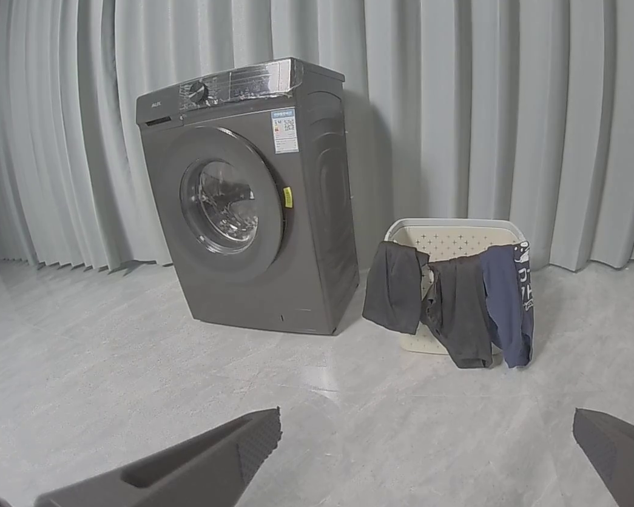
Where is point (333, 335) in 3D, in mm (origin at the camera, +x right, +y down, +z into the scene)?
(48, 272, 1058)

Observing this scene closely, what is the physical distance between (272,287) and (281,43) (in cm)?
97.0

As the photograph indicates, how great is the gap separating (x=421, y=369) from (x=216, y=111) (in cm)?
91.0

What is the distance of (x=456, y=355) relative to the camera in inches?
29.50

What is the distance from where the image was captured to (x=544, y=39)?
0.810 metres

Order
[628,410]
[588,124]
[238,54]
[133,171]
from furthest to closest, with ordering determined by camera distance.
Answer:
[133,171] → [238,54] → [588,124] → [628,410]

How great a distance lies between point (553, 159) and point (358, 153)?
793 millimetres

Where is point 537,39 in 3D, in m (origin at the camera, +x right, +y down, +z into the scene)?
(0.751, -0.820, 0.833)

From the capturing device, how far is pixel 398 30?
0.995 metres

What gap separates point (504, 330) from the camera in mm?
652

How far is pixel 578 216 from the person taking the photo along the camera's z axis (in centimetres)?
99.0

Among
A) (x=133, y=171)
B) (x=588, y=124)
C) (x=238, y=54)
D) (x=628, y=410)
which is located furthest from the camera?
(x=133, y=171)

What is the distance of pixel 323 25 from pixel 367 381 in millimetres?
1292

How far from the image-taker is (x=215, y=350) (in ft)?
3.584

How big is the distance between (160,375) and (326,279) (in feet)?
2.097

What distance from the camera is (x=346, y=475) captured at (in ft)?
1.956

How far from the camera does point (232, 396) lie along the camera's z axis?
0.884 metres

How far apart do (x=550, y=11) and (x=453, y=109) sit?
1.789 ft

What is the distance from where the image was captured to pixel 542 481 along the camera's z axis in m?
0.436

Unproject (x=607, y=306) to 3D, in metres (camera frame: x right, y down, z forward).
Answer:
(1.049, 0.207, 0.832)

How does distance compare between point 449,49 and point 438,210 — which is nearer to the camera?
point 449,49

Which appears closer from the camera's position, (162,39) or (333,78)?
(333,78)

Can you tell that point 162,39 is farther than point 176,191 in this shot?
Yes
